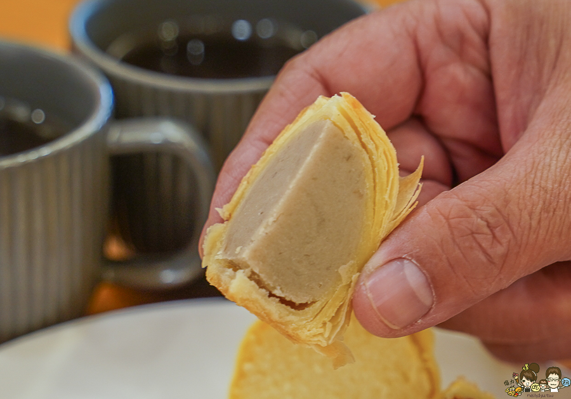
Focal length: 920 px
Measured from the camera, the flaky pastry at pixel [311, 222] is 19.7 cm away.
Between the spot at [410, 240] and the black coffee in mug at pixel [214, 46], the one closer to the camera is the spot at [410, 240].
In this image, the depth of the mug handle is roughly 26.8 cm.
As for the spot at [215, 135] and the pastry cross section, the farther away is the spot at [215, 135].
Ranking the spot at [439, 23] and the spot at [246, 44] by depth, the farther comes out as the spot at [246, 44].
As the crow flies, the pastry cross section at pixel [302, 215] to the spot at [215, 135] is 8.6 cm.
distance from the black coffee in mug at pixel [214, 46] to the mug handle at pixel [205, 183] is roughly 6.9 cm
